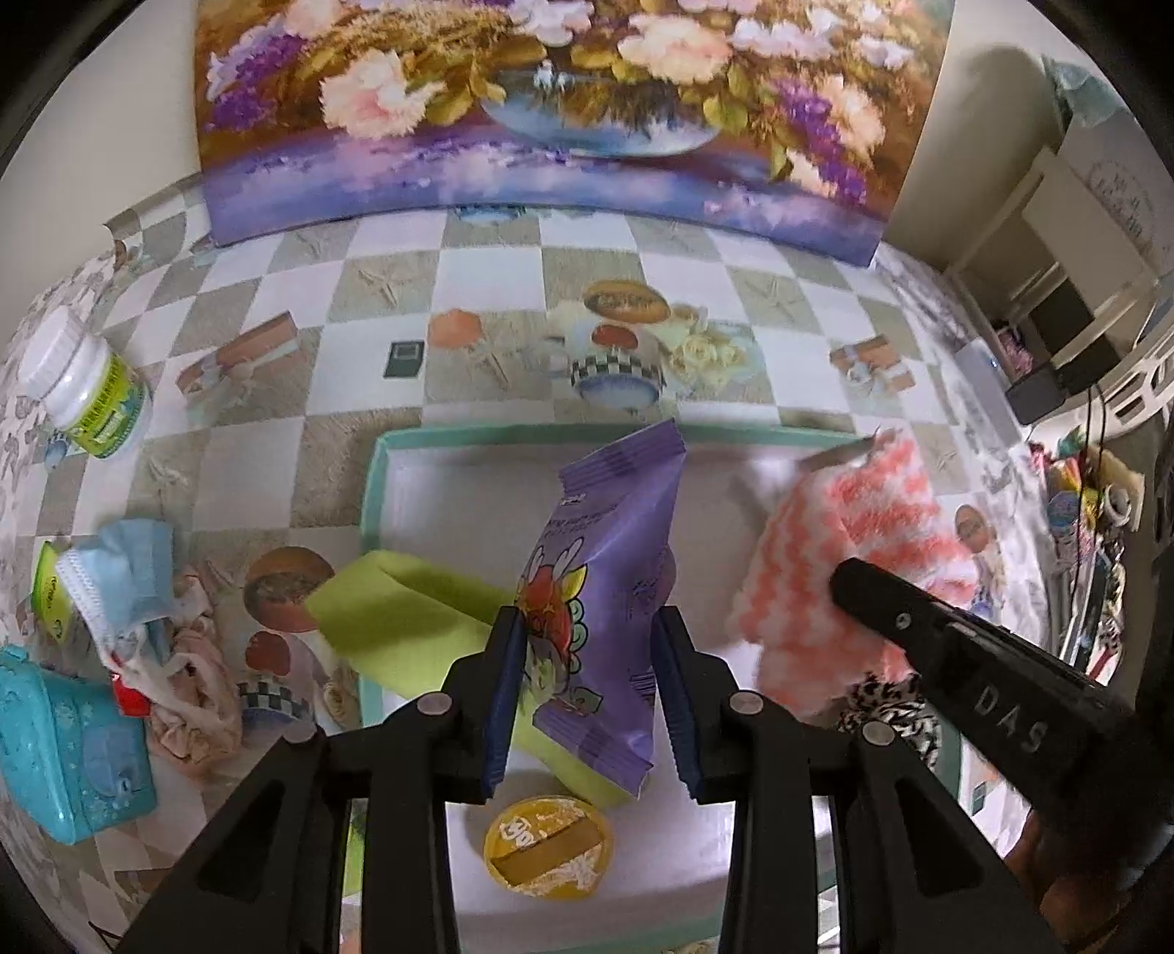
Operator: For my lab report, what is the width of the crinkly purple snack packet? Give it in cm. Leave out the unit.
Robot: 3.9
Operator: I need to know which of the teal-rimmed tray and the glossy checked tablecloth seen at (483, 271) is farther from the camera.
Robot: glossy checked tablecloth
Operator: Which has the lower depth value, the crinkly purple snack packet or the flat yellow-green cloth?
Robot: crinkly purple snack packet
